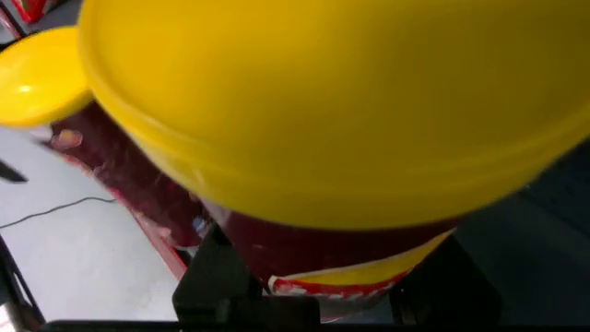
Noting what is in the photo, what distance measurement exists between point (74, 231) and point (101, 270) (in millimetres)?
254

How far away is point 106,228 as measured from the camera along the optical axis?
133.9 cm

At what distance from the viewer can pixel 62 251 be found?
1.312 meters

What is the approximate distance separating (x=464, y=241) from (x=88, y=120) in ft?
1.002

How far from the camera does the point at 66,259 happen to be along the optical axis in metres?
1.290

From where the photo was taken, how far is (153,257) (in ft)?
4.105

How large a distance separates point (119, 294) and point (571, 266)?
4.578 ft

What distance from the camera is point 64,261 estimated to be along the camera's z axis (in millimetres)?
1290

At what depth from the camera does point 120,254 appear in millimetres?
1279

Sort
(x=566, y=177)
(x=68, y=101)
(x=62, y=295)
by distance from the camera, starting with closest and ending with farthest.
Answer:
(x=68, y=101), (x=566, y=177), (x=62, y=295)

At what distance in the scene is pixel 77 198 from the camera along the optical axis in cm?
140.8

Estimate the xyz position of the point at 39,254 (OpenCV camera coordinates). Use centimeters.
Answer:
(-111.9, 38.1, 132.2)

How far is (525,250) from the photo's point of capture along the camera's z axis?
27.6 centimetres

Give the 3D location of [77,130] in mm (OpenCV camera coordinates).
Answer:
(-88, -15, 122)

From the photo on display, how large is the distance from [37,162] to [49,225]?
14.59 inches

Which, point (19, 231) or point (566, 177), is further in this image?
point (19, 231)

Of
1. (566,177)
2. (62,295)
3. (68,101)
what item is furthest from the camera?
(62,295)

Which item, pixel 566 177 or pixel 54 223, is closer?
pixel 566 177

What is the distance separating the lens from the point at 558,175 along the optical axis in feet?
0.885

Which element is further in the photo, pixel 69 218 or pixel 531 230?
pixel 69 218

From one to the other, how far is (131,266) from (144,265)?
56 millimetres

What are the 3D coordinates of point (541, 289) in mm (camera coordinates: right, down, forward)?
(213, 105, 259)

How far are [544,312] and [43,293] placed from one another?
5.332 ft
